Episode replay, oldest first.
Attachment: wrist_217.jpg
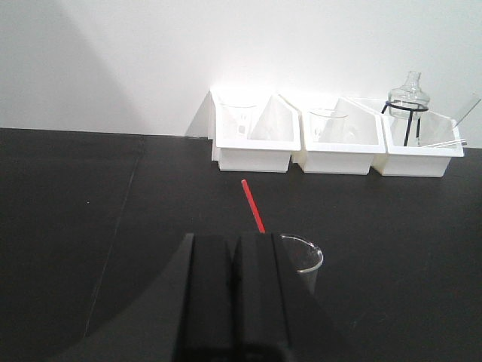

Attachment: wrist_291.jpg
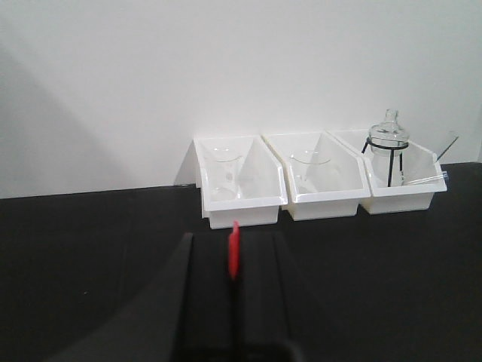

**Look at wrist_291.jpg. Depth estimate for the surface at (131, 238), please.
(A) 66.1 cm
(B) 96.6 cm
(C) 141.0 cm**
(A)

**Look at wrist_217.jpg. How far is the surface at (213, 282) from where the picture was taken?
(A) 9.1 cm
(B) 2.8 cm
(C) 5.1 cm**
(A)

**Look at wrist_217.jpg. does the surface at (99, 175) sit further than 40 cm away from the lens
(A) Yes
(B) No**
(A)

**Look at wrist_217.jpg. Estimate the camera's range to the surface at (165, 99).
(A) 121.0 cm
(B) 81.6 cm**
(B)

